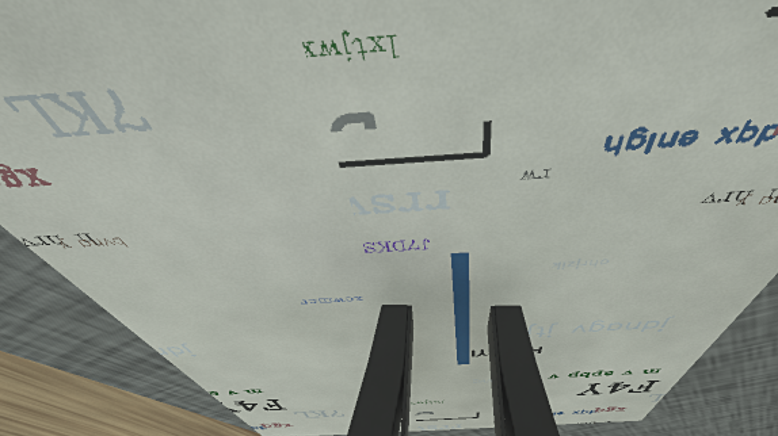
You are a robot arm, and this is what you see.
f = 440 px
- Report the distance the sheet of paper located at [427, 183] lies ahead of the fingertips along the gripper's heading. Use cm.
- 0.8 centimetres
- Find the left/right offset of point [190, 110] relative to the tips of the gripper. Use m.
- Left by 0.053 metres
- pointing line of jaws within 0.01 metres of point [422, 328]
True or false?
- False
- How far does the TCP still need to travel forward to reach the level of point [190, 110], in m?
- 0.006 metres
